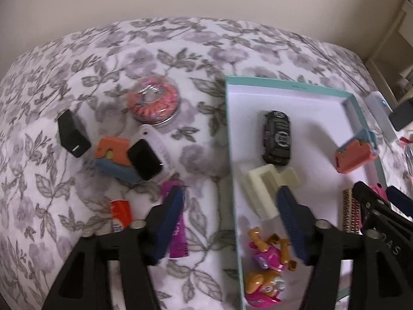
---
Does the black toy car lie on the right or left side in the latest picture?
right
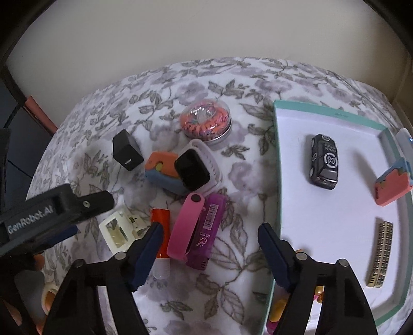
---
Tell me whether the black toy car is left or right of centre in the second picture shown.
right
